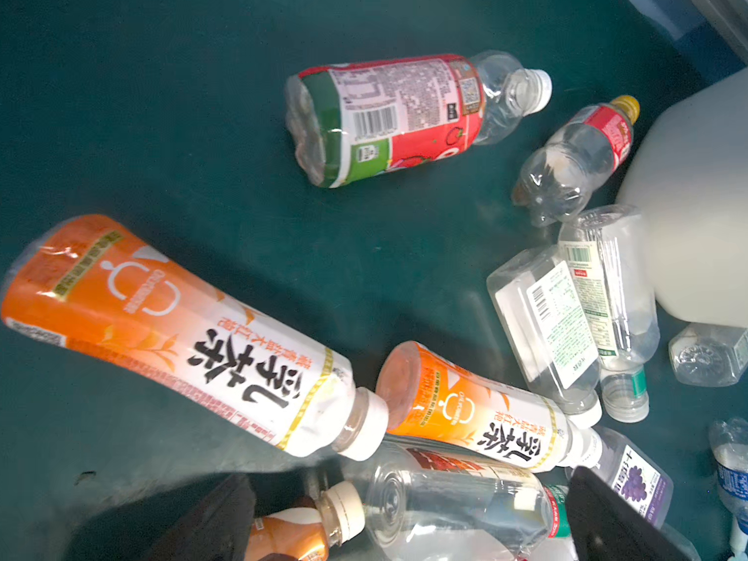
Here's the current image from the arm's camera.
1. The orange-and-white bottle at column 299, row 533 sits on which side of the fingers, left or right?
Left
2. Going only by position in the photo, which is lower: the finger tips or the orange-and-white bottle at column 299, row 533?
The orange-and-white bottle at column 299, row 533
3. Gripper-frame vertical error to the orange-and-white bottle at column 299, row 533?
12.1 centimeters down
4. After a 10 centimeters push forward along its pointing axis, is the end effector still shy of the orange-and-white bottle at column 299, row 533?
No
